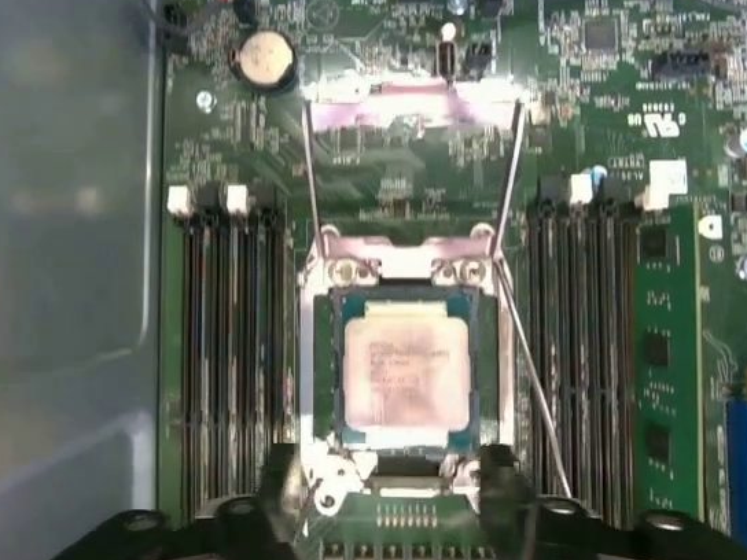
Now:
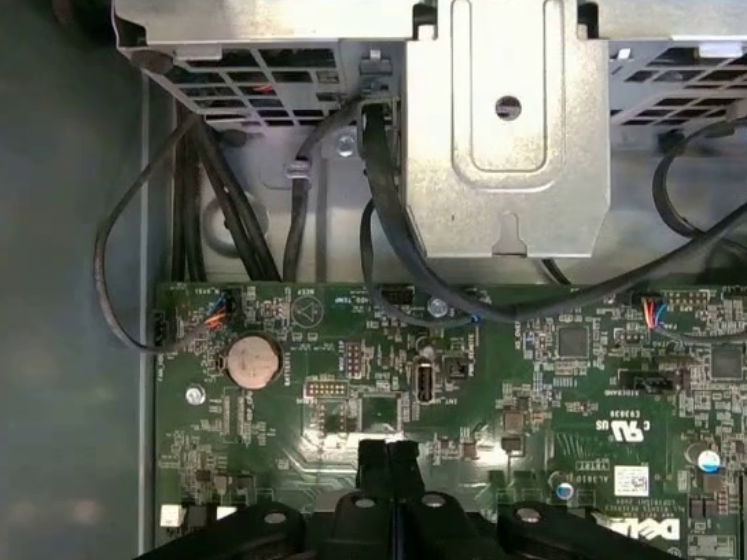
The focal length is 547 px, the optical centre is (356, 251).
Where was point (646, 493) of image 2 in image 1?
[684, 190]
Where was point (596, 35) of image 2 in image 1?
out of view
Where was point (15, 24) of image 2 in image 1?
out of view
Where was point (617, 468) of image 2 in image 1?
[652, 164]
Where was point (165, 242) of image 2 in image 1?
out of view
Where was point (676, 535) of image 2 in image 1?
[718, 234]
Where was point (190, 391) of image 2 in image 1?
[200, 96]
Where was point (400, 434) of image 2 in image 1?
[420, 133]
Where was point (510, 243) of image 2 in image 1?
out of view
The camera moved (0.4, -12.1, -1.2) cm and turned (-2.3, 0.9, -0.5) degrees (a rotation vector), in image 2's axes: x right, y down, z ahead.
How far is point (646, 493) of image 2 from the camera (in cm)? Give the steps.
Match in image 1: (684, 190)
Lens distortion: small
Without the rotation = (684, 190) rotated by (2.3, -0.9, 0.5) degrees = (675, 171)
Shift in y = 171 - 493 = -322 px
Pixels from centre = 171 - 251 = -80 px
Depth = (focal length * move down - pixels from centre * move ahead) / shift = (547 * (-12.1) - (-80) * (-1.2)) / (-322) = (-6618.7 - 96) / (-322) = -6714.7 / (-322) = 20.9 cm
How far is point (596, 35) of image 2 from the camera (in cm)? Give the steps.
Match in image 1: out of view, so can't triangulate
Estimated depth ≈ 13.1 cm
